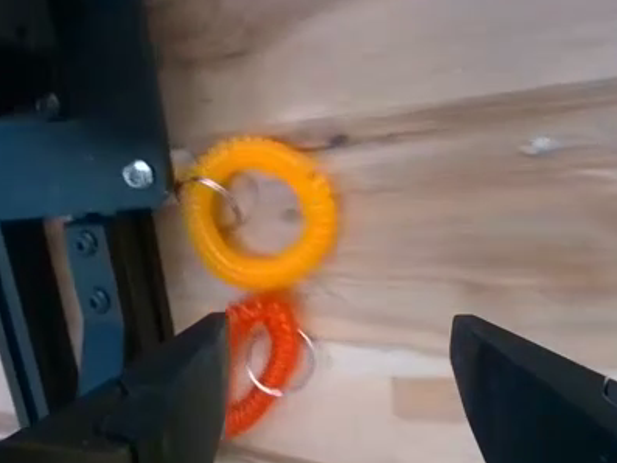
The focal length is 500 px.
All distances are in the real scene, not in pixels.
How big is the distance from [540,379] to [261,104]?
0.12 m

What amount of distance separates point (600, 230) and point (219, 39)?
0.13 meters

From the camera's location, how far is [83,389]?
0.569 ft

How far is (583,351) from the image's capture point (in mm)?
149

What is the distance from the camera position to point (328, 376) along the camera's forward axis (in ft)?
0.58

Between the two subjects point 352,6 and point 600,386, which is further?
point 352,6

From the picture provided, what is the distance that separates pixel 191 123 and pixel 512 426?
0.436 feet

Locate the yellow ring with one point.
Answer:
[261,215]

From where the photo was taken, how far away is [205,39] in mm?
161

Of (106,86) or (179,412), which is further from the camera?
(106,86)

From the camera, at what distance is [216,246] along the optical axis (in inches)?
6.69

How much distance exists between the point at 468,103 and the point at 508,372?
8.7cm

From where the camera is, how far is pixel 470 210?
0.490 ft

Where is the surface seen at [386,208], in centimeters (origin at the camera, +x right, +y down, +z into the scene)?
(2.4, -0.7, 15.6)

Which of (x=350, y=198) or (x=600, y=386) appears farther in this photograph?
(x=350, y=198)

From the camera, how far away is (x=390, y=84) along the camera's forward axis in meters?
0.15

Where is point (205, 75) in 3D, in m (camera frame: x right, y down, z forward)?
(-0.033, -0.051, 0.164)

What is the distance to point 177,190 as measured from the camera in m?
0.17
